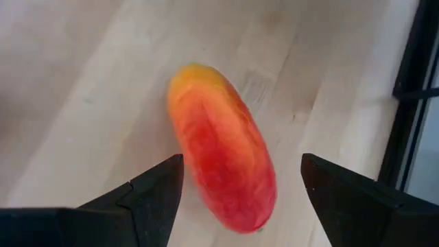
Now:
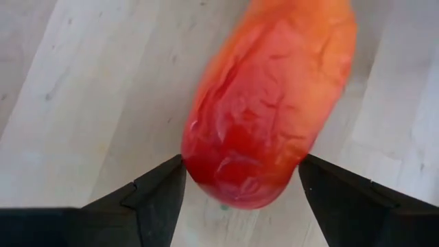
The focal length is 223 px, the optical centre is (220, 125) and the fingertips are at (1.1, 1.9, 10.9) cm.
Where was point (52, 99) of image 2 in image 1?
[90, 101]
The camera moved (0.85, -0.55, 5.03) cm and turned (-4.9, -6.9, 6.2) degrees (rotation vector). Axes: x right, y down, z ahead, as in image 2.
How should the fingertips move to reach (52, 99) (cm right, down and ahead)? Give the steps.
Match in image 1: (90, 101)
Lens distortion: small
Corrected for the turn = (90, 101) rotated by (4.9, 6.9, -6.2) degrees = (120, 96)
Parallax in x = 120 - 52 = 68 px
Pixels from centre = 120 - 220 = -100 px
Depth = (focal length × move right - pixels from centre × move ahead) / parallax = (223 × 0.85 - (-100) × 5.03) / 68 = (189.55 - (-503)) / 68 = 692.55 / 68 = 10.2 cm
Right of the camera = (x - centre x) × depth / focal length = (52 - 220) × 10.2 / 223 = -7.7 cm
Down from the camera = (y - centre y) × depth / focal length = (99 - 125) × 10.2 / 223 = -1.2 cm
Offset = (right, down, depth) - fingertips = (-7.7, -1.2, 10.2) - (1.1, 1.9, 10.9) = (-8.8, -3.1, -0.7) cm
Between the fingers? no
